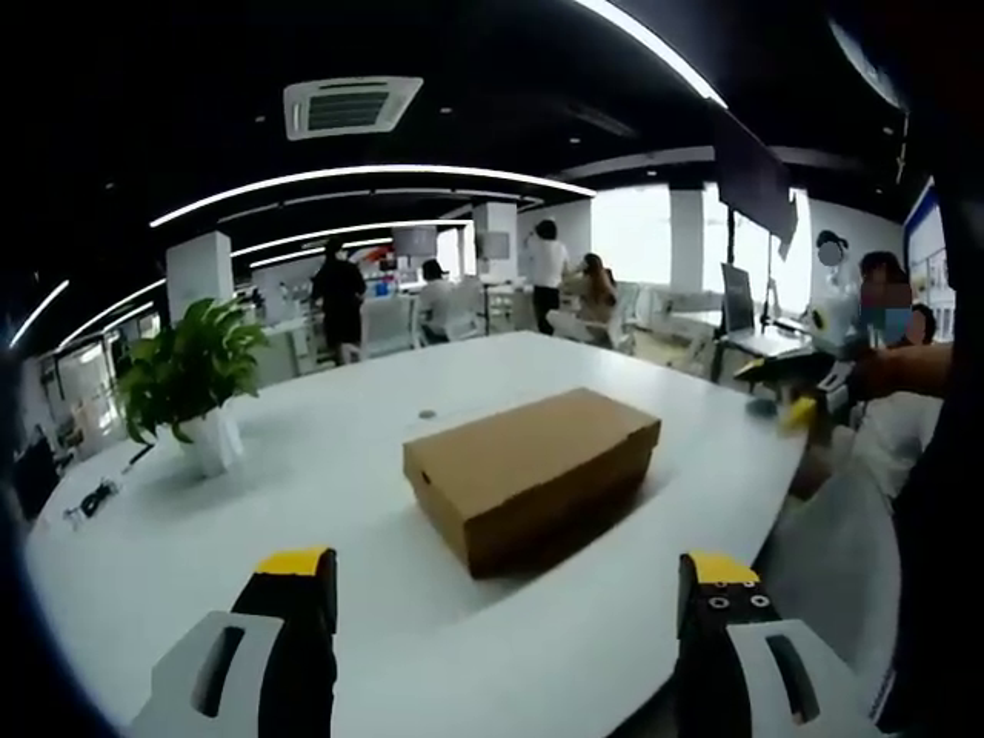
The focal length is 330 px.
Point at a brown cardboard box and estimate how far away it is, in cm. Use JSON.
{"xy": [511, 477], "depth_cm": 31.1}
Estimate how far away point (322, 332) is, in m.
2.652
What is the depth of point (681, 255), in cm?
381.0
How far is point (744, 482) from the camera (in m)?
0.399
